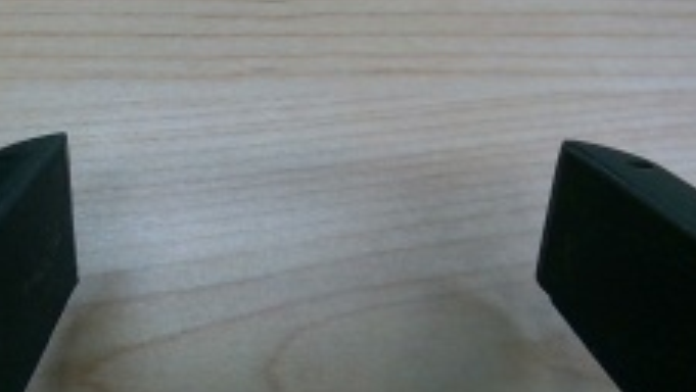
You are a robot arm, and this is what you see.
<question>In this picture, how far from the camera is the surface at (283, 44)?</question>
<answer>Roughly 13.5 centimetres</answer>
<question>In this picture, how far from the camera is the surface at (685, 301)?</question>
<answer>Roughly 7.6 centimetres</answer>
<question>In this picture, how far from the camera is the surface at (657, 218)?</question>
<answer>Roughly 8.0 centimetres</answer>
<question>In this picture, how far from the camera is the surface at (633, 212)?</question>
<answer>Roughly 8.3 centimetres</answer>
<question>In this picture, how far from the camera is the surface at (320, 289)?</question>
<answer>Roughly 11.4 centimetres</answer>
